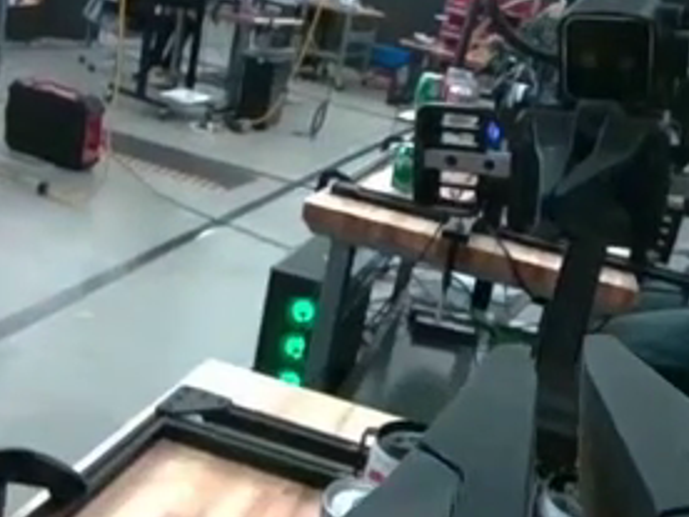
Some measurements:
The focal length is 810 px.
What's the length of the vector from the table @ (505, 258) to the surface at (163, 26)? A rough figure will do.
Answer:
~4.8 m
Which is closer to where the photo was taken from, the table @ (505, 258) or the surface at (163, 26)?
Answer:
the table @ (505, 258)
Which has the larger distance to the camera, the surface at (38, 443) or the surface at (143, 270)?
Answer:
the surface at (143, 270)
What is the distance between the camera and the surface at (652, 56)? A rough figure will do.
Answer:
~0.4 m
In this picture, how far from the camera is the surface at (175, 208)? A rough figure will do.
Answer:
~4.4 m
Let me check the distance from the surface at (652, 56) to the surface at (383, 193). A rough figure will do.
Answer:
~1.7 m
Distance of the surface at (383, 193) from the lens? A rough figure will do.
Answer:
~2.1 m
